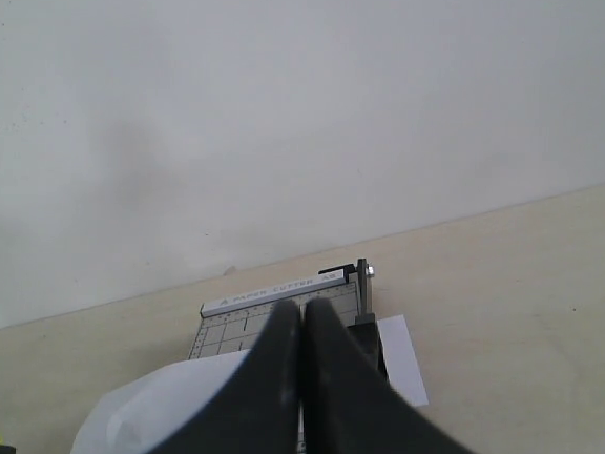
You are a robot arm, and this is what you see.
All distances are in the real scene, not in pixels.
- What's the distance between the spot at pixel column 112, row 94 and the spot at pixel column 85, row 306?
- 13.1in
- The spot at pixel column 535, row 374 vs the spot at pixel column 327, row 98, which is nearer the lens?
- the spot at pixel column 535, row 374
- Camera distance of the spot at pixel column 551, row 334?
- 17.6in
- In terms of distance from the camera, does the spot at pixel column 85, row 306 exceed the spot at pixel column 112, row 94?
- yep
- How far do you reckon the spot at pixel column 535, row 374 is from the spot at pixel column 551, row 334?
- 2.0in
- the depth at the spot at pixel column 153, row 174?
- 26.4in
